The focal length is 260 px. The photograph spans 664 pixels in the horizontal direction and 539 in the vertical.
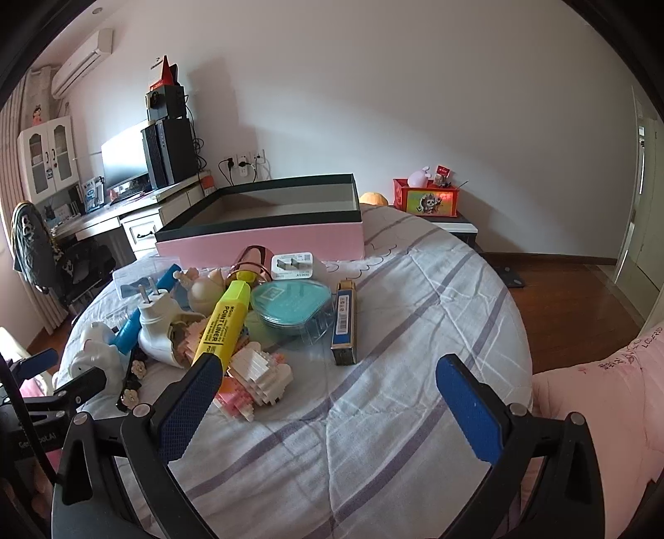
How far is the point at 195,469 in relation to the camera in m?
0.106

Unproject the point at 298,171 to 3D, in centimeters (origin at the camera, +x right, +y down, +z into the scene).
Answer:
(-16.4, -64.4, 135.9)

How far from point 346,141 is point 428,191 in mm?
522

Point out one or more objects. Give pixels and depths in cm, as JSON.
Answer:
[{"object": "striped bedspread", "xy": [394, 414], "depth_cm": 13.4}, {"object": "narrow blue-and-gold box", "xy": [345, 323], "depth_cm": 18.3}, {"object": "open pink box", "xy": [266, 240], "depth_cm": 28.8}, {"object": "white charger", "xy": [293, 265], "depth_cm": 22.5}, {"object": "teal container", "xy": [291, 307], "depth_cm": 19.1}, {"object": "pink-white block model", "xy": [257, 377], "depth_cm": 14.2}]

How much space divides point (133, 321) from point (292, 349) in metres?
0.150

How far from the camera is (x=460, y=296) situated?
0.218m

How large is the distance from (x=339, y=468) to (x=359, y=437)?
0.074ft

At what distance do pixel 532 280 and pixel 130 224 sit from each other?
244.6cm

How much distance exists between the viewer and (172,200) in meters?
1.038

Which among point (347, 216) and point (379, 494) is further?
point (347, 216)

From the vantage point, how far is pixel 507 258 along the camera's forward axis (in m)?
1.550

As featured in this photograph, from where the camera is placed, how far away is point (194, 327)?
185mm

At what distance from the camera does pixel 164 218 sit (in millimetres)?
989

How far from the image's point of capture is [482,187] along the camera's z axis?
1307 mm

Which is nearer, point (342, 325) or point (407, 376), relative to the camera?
point (407, 376)

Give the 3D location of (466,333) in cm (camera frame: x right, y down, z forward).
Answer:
(11.1, 3.9, 18.0)

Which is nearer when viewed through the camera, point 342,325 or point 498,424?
point 498,424

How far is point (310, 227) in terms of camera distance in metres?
0.277
